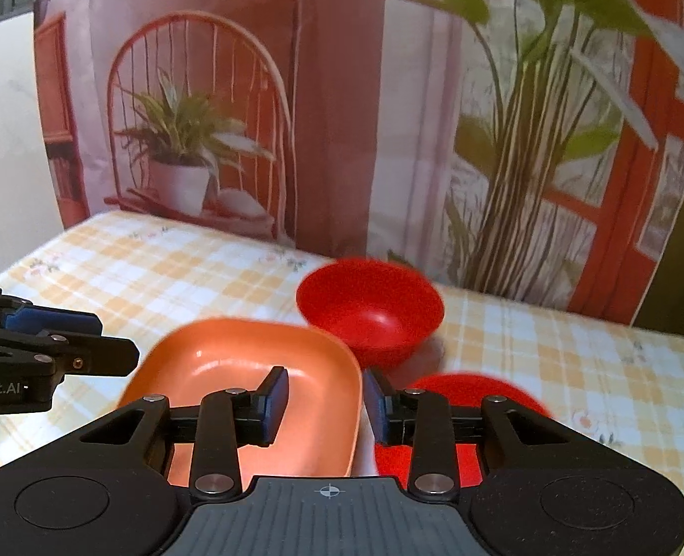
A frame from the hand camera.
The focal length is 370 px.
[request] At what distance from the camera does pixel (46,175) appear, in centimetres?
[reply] Roughly 82.6 centimetres from the viewpoint.
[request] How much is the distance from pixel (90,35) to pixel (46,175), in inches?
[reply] 21.6 inches
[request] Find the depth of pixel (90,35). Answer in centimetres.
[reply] About 48.3 centimetres.
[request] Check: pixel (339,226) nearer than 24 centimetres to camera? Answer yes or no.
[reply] no
